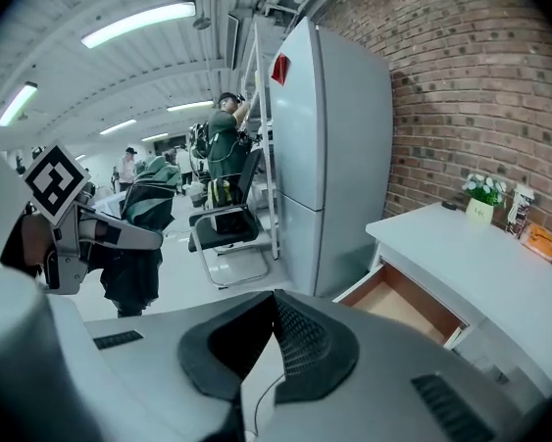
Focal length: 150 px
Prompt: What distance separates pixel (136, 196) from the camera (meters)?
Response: 0.156

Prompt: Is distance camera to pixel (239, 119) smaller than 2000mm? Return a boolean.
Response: True

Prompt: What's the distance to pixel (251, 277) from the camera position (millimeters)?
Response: 1169

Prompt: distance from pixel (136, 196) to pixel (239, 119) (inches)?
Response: 54.4

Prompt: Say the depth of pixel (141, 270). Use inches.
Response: 5.7

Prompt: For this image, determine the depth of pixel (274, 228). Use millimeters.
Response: 1251

